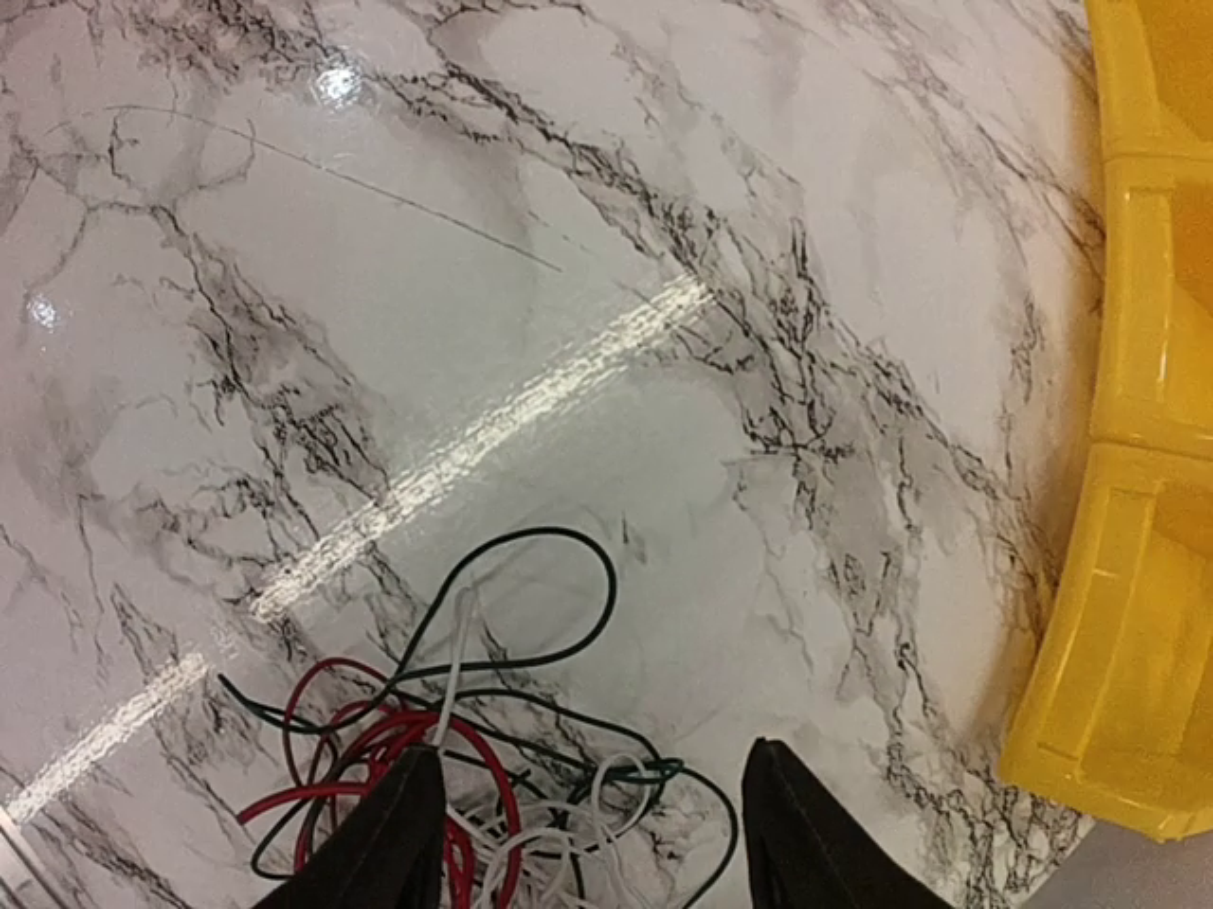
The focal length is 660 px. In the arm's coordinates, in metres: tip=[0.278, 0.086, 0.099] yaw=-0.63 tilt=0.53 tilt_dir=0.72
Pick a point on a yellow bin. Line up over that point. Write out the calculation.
Yellow bin: pixel (1109, 739)
Where the gripper would land: (554, 650)
Offset right in the picture: about 0.174 m
Offset up in the picture: about -0.040 m
Picture right, in the arm's axes = (cos(yaw), sin(yaw)) = (cos(-0.63), sin(-0.63)) = (0.808, -0.589)
Picture up, in the arm's axes = (-sin(yaw), cos(yaw)) = (0.589, 0.808)
Move = offset right * picture right + offset up * picture up = 0.174 * (0.808, -0.589) + (-0.040) * (0.589, 0.808) = (0.117, -0.135) m
New position = tip + move = (0.278, 0.086) + (0.117, -0.135) = (0.395, -0.049) m
Distance to move = sqrt(0.117^2 + (-0.135)^2) = 0.179 m
Lined up to begin with (within 0.02 m)? 0.179 >= 0.02, so no
